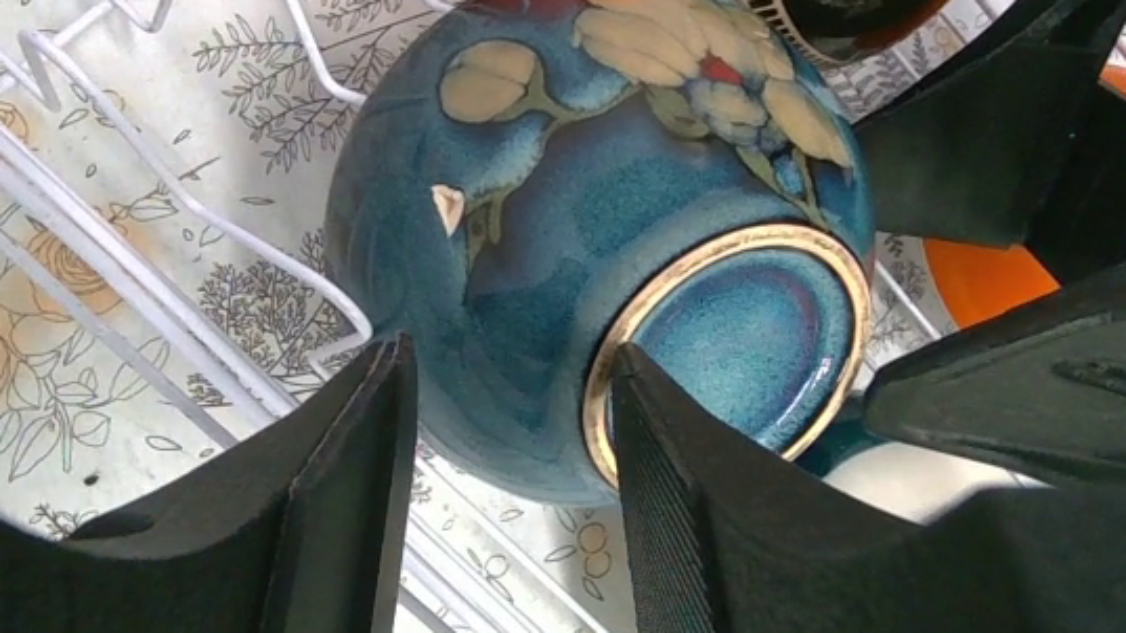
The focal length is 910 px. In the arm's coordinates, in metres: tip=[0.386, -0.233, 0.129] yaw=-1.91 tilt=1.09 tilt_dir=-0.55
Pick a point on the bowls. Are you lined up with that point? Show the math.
Bowls: pixel (552, 208)
Where the gripper would land, going straight down: (502, 352)
Gap right in the picture ≈ 0.005 m
Gap up in the picture ≈ 0.024 m
Picture right, in the arm's axes = (cos(yaw), sin(yaw)) = (cos(-1.91), sin(-1.91)) = (-0.333, -0.943)
Picture up, in the arm's axes = (-sin(yaw), cos(yaw)) = (0.943, -0.333)
Move = gap right × picture right + gap up × picture up = 0.005 × (-0.333, -0.943) + 0.024 × (0.943, -0.333) = (0.021, -0.013) m
Goal = tip + move = (0.386, -0.233) + (0.021, -0.013) = (0.407, -0.246) m
Distance to move = √(0.021² + (-0.013)²) = 0.025 m
Lined up (within 0.02 m)? 0.025 ≥ 0.02, so no
